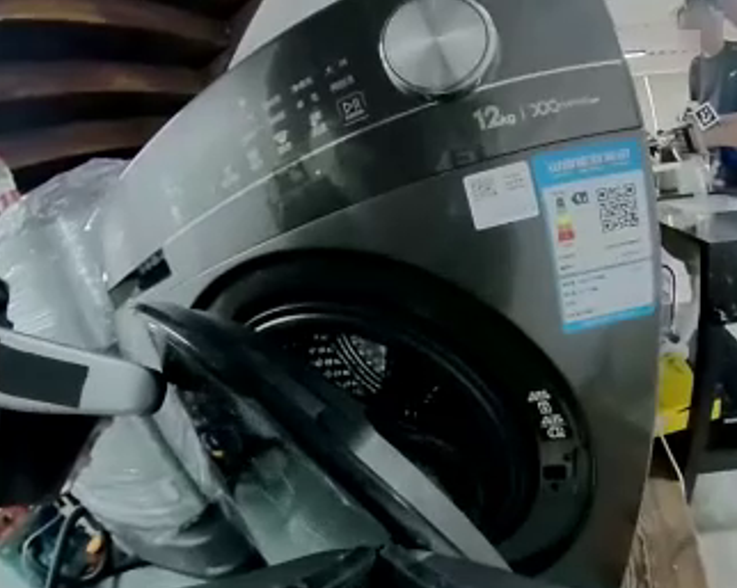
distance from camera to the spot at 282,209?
0.256 metres
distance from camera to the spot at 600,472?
0.221 metres
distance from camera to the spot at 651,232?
0.177 metres
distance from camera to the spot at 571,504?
0.242 metres
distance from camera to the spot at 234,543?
0.657 metres
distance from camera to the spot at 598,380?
0.205 metres
